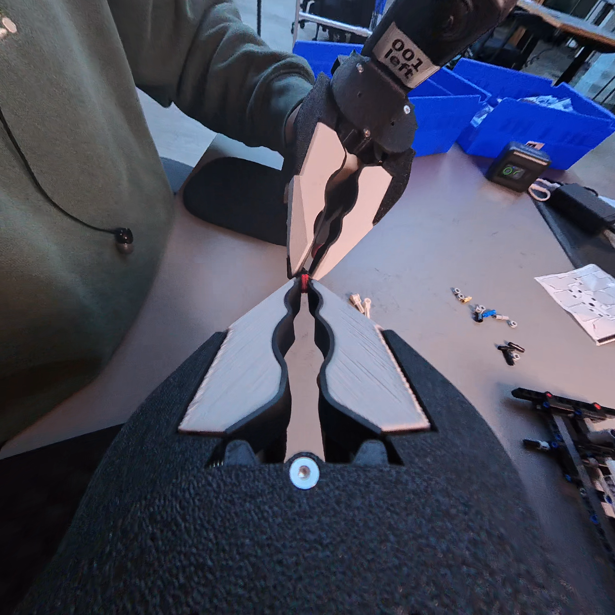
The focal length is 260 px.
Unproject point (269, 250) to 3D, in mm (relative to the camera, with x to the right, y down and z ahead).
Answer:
(-44, -68, 304)

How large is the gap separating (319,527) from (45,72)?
10.04 inches

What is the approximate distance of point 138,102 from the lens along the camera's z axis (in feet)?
0.793

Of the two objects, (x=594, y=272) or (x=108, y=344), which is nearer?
(x=108, y=344)

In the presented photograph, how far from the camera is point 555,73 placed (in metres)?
3.353

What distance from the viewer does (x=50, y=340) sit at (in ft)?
0.553

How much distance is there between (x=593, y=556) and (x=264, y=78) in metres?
0.494

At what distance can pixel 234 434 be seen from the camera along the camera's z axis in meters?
0.063

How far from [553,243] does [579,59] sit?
324.4cm

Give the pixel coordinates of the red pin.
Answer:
[304,282]

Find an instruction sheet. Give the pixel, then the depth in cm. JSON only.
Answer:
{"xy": [586, 299], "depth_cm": 34.8}

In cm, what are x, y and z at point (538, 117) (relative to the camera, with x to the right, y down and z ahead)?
(43.2, -35.6, 48.3)

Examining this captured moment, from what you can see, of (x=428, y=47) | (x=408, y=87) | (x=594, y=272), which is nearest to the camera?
(x=428, y=47)

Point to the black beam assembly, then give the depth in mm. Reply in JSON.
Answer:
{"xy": [572, 426], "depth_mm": 237}

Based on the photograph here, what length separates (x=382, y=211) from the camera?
0.609ft

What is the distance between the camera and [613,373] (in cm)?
29.0

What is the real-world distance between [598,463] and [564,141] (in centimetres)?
63.1

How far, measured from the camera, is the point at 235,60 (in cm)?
27.3

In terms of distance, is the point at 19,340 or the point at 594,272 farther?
the point at 594,272

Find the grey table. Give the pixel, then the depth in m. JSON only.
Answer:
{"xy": [432, 249], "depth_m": 0.356}

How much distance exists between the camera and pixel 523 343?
0.960 feet
